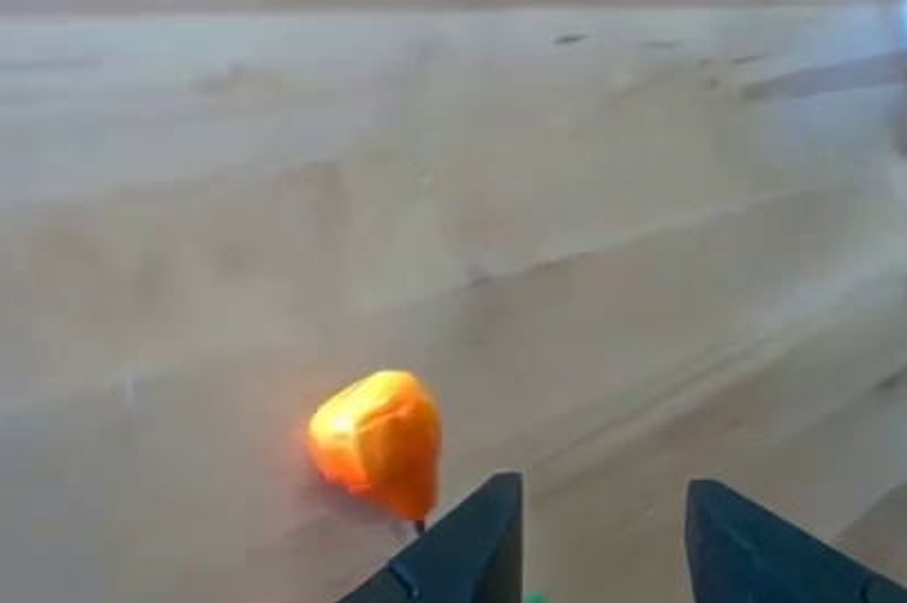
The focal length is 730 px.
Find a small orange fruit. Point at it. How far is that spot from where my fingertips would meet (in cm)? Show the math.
Where the fingertips would meet: at (603, 518), depth ≈ 11.0 cm
Small orange fruit: at (376, 427), depth ≈ 16.5 cm
Forward = object depth - fingertip depth = 16.5 - 11.0 = 5.5 cm
Right of the fingertips ≈ -4.6 cm
Down from the fingertips ≈ -1.1 cm
Total distance = √(forward² + right² + down²) = √(5.5² + (-4.6)² + (-1.1)²) = 7.3 cm
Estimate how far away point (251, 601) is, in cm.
16.9
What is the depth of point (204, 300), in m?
0.18
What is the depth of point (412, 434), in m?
0.17
